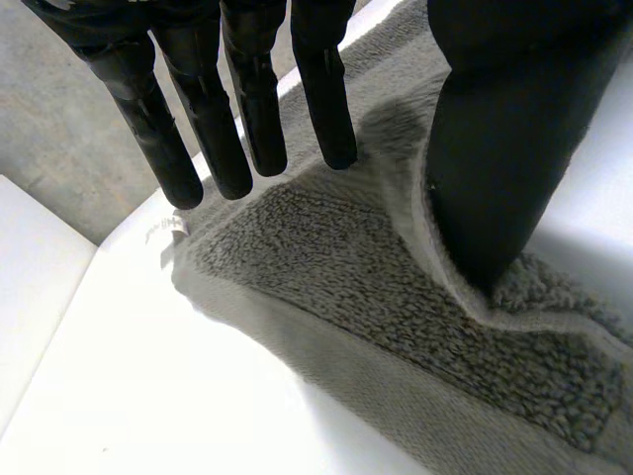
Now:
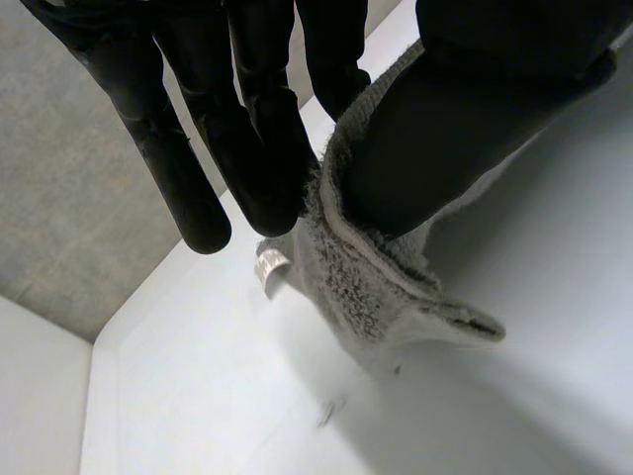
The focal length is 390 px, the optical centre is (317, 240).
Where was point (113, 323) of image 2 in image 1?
[119, 228]
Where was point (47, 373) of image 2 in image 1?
[40, 260]
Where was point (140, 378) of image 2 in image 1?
[120, 274]
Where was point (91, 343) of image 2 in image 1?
[96, 246]
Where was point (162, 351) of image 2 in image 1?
[145, 250]
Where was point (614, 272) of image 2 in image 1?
out of view
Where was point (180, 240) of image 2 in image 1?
[197, 152]
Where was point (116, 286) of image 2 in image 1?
[127, 191]
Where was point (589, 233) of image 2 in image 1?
out of view
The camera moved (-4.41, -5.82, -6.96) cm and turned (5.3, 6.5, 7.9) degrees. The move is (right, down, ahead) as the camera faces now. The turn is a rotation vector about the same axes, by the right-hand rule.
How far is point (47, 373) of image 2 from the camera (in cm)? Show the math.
In image 1: (40, 260)
Lens distortion: small
Corrected for the turn = (40, 260) rotated by (-5.3, -6.5, -7.9) degrees = (-29, 346)
Shift in x = -29 − 47 = -76 px
Pixels from centre = -29 − 317 = -346 px
Depth = (focal length × move right − pixels from centre × move ahead) / shift = (390 × (-4.41) − (-346) × (-6.96)) / (-76) = (-1719.9 − 2408.16) / (-76) = -4128.06 / (-76) = 54.3 cm
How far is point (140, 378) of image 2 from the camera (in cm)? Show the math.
In image 1: (120, 274)
Lens distortion: small
Corrected for the turn = (120, 274) rotated by (-5.3, -6.5, -7.9) degrees = (67, 347)
Shift in x = 67 − 140 = -73 px
Pixels from centre = 67 − 317 = -250 px
Depth = (focal length × move right − pixels from centre × move ahead) / shift = (390 × (-4.41) − (-250) × (-6.96)) / (-73) = (-1719.9 − 1740) / (-73) = -3459.9 / (-73) = 47.4 cm
